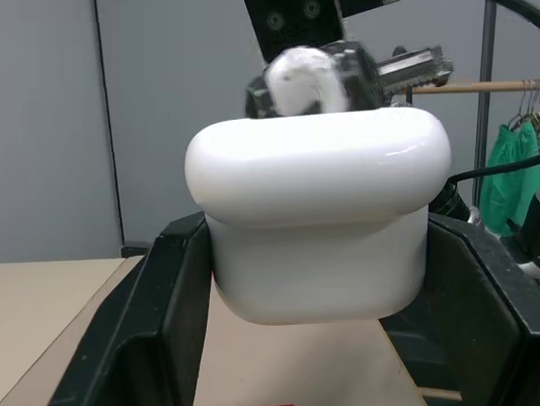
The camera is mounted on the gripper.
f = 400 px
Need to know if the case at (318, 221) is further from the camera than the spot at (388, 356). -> no
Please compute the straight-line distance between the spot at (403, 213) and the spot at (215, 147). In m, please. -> about 0.039 m
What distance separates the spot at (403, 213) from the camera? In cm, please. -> about 7.8 cm
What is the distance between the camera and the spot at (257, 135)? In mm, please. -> about 76 mm
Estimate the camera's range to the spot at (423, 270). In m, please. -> about 0.090 m
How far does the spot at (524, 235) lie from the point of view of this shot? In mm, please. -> about 312 mm
